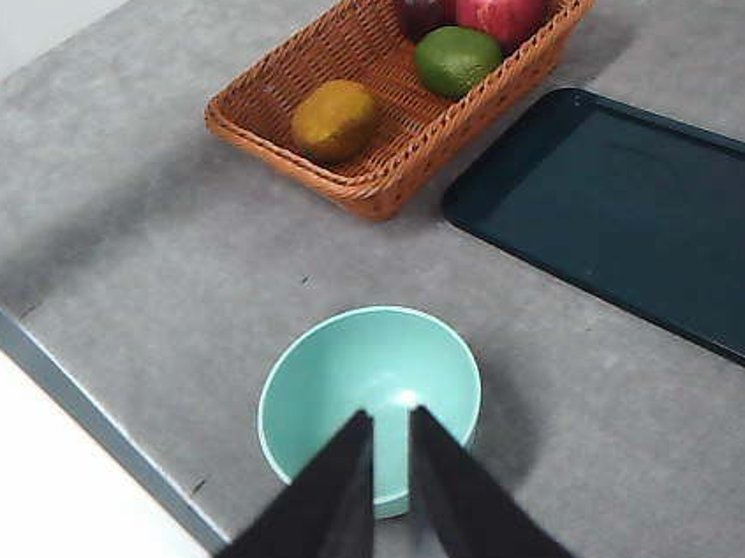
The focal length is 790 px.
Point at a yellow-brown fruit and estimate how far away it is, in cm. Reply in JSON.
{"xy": [335, 122], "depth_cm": 59.2}
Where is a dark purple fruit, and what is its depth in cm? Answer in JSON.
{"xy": [428, 0], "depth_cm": 64.9}
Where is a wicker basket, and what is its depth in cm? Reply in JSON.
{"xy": [339, 71], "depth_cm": 67.8}
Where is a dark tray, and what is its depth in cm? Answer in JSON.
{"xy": [682, 227], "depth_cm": 51.5}
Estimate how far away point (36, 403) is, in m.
0.53
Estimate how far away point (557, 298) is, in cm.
50.3
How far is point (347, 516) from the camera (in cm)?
9.0
